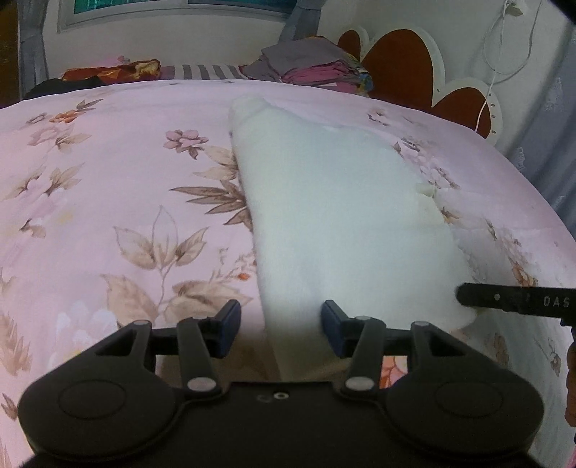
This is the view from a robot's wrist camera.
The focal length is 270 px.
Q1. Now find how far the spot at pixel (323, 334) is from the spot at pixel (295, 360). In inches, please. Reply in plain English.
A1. My estimate is 0.9 inches.

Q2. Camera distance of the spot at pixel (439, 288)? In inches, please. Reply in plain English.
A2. Depth: 7.2 inches.

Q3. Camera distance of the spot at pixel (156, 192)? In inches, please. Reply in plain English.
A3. It's 8.2 inches away.

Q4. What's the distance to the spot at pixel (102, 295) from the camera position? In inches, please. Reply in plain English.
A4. It's about 5.5 inches away.

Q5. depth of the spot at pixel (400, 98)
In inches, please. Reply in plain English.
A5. Its depth is about 48.3 inches.

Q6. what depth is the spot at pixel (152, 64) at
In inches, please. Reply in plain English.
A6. It's about 38.1 inches away.

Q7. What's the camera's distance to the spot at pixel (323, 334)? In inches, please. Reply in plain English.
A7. I'd estimate 5.7 inches.

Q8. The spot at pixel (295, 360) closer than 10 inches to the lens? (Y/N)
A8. Y.

